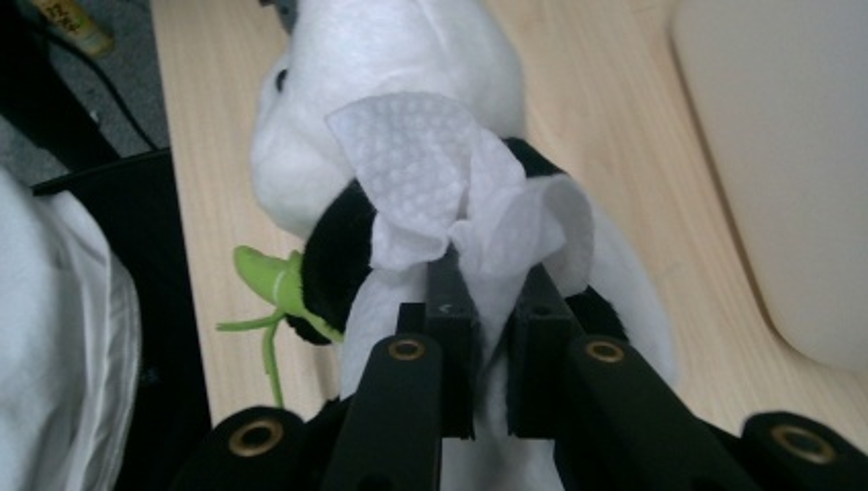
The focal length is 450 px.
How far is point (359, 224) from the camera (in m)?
0.136
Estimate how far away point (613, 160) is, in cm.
27.6
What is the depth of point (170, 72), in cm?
28.6
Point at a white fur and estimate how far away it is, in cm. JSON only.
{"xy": [383, 46], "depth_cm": 14.3}
